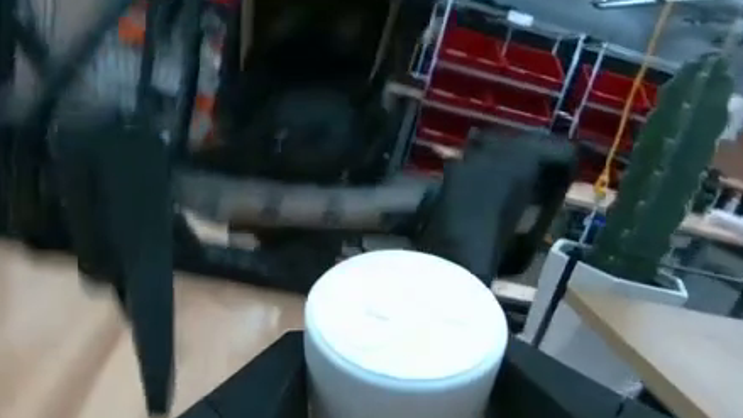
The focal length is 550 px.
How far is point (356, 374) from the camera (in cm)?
8.3
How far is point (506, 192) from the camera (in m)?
0.170
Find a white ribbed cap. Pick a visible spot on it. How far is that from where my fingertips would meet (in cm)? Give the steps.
Where the fingertips would meet: at (390, 352), depth ≈ 10.9 cm
White ribbed cap: at (405, 315), depth ≈ 9.1 cm
Ahead = object depth - fingertip depth = 9.1 - 10.9 = -1.8 cm
Right of the fingertips ≈ 0.1 cm
Down from the fingertips ≈ -0.9 cm
Total distance = sqrt(ahead^2 + right^2 + down^2) = sqrt((-1.8)^2 + 0.1^2 + (-0.9)^2) = 2.0 cm
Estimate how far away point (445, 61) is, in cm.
443.1
